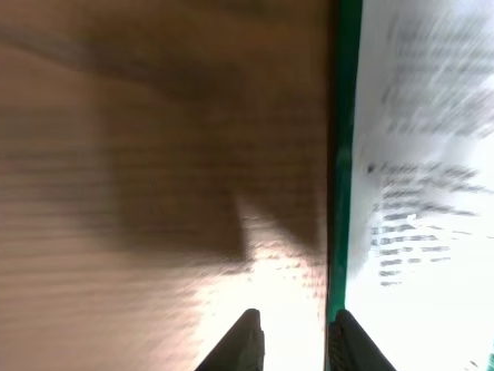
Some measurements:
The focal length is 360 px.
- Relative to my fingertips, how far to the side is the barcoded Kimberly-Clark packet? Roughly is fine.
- 7 cm right
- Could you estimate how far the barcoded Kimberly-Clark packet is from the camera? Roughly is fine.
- 12 cm
